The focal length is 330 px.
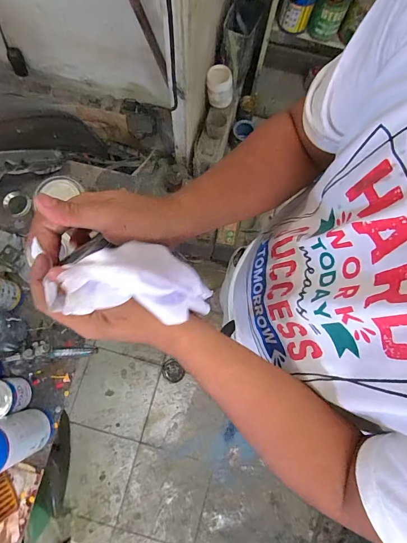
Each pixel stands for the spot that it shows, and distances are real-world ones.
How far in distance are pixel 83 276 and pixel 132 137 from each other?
1500 mm

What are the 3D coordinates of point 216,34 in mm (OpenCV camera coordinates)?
(49, -917, 1291)

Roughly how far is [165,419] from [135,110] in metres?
1.28

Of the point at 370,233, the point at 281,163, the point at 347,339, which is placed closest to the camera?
the point at 370,233

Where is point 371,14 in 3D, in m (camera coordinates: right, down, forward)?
(0.138, -0.212, 0.275)

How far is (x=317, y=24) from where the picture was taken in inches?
47.21

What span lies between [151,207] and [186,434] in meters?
1.29

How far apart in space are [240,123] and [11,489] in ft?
5.14

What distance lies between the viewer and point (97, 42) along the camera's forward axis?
1288 millimetres

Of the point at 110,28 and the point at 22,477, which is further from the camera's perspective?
the point at 110,28

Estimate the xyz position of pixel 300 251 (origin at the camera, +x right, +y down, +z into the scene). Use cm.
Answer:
(10.0, -2.1, 34.4)

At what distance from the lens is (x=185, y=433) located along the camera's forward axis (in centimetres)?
136.2

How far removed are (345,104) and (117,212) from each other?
0.768ft

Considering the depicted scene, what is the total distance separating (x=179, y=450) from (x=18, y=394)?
0.88 meters

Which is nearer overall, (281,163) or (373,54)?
(373,54)

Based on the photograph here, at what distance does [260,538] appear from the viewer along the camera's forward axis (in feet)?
4.30

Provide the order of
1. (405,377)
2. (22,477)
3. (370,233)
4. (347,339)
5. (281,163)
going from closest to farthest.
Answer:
(405,377) → (370,233) → (347,339) → (281,163) → (22,477)

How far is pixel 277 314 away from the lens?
35.5 centimetres

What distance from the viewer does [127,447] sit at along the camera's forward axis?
134.4cm

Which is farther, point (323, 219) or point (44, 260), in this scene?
point (323, 219)

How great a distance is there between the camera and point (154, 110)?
59.20 inches

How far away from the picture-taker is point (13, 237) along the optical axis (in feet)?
2.51

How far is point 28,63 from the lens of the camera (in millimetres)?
1457
